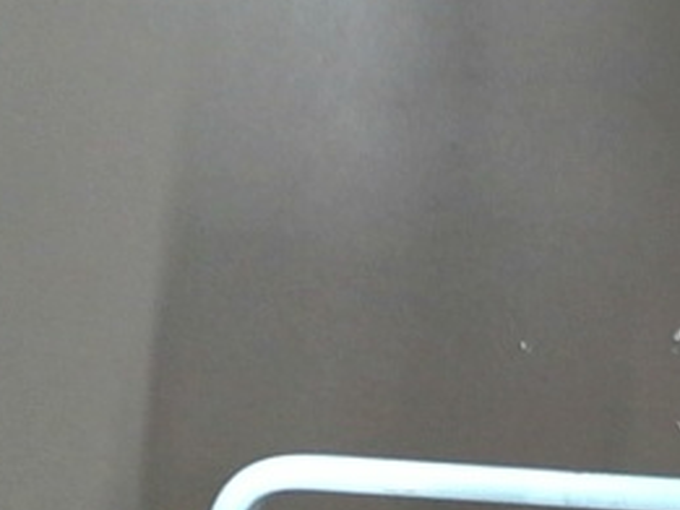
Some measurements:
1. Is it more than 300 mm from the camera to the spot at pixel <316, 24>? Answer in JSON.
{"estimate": true}
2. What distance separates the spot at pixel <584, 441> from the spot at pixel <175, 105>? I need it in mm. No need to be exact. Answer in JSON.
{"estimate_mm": 192}
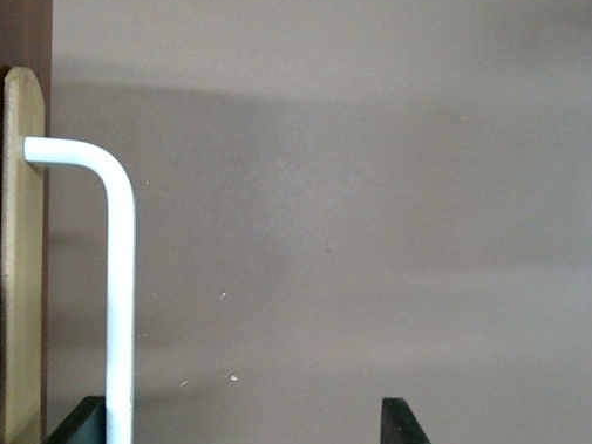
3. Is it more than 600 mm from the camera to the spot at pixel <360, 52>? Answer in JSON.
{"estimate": false}
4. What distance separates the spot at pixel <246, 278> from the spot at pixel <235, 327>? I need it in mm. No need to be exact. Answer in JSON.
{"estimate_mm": 33}
